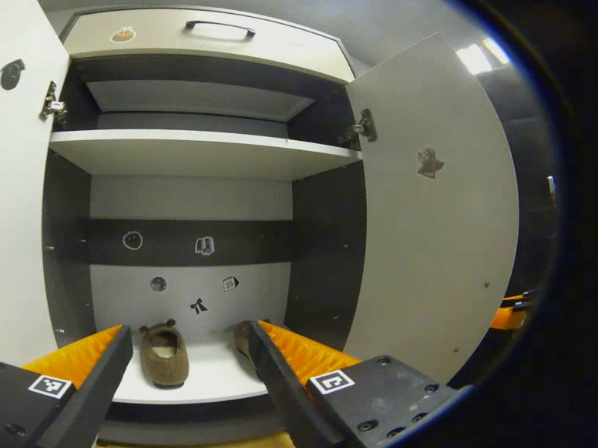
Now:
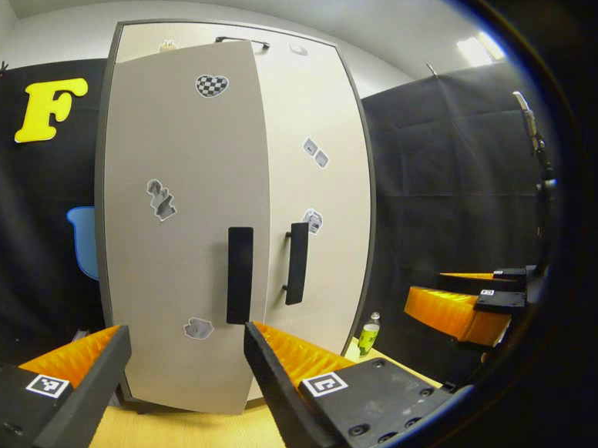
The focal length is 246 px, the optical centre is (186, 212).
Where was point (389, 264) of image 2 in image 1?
hidden
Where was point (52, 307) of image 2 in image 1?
hidden
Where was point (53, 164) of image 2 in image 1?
hidden
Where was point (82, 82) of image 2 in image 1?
hidden
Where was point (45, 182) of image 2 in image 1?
hidden
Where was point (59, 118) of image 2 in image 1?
hidden
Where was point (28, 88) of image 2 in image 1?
out of view
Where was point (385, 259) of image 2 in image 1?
hidden
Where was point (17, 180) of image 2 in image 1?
out of view
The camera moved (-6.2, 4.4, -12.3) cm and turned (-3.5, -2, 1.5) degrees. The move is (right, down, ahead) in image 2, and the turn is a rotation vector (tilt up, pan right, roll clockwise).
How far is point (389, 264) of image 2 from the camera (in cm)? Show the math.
In image 1: hidden, so can't triangulate
Depth ≈ 76.2 cm
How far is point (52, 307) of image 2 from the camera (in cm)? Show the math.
In image 1: hidden, so can't triangulate
Depth ≈ 81.1 cm
